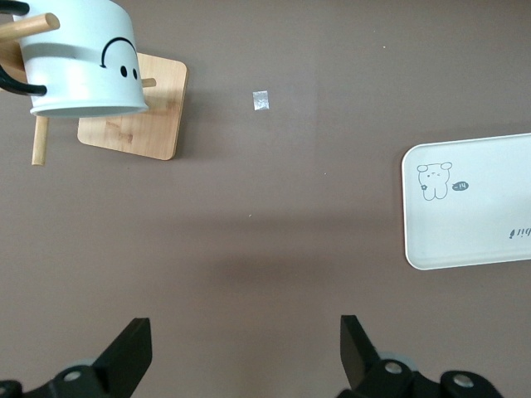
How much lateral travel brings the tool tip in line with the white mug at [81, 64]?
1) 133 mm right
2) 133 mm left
2)
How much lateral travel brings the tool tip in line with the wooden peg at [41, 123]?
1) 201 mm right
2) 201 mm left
2)
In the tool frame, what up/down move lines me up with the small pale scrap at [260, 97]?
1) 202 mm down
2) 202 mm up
2)
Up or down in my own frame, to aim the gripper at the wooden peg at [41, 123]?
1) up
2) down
1)
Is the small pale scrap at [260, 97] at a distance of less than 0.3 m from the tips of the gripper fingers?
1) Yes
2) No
2)
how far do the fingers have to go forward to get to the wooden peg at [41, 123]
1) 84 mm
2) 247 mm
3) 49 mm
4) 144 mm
4)
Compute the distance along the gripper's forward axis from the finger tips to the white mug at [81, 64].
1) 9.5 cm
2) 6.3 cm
1)
